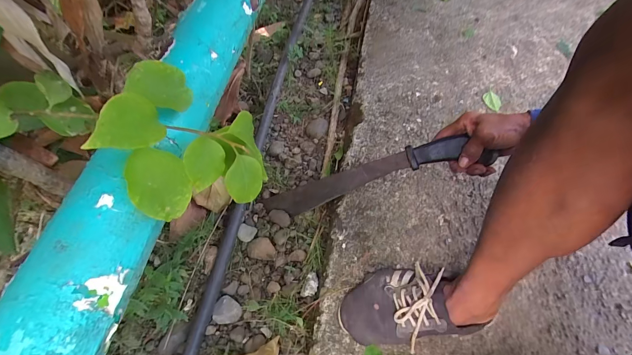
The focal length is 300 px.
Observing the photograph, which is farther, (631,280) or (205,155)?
(631,280)

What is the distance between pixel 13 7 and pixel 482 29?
3.630 ft

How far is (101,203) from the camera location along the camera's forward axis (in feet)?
0.59

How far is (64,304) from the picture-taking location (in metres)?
0.16

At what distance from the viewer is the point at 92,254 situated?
170 millimetres

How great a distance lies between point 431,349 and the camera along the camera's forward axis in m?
0.47

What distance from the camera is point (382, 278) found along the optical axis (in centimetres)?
47.9

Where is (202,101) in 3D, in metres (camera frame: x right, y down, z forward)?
(-0.093, -0.062, 0.242)

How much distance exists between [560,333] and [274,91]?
0.73m

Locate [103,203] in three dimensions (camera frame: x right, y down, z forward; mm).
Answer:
(-129, 16, 180)

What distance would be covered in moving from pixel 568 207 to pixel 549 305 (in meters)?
0.39

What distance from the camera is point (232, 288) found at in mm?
551

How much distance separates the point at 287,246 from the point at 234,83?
41.5cm

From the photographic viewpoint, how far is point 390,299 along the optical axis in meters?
0.46

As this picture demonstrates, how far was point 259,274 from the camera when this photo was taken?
574 mm

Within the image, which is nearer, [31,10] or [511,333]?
[31,10]

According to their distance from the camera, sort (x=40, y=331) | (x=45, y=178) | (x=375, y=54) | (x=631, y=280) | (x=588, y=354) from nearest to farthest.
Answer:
(x=40, y=331) → (x=45, y=178) → (x=588, y=354) → (x=631, y=280) → (x=375, y=54)

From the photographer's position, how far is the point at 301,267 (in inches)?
22.67

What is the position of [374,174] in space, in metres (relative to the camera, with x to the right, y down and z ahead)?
(0.106, -0.005, 0.540)

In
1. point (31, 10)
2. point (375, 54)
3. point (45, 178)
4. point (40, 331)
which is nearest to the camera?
point (40, 331)

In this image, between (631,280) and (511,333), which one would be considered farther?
(631,280)

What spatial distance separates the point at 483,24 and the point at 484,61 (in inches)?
7.80

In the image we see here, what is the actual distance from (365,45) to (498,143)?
0.54 metres
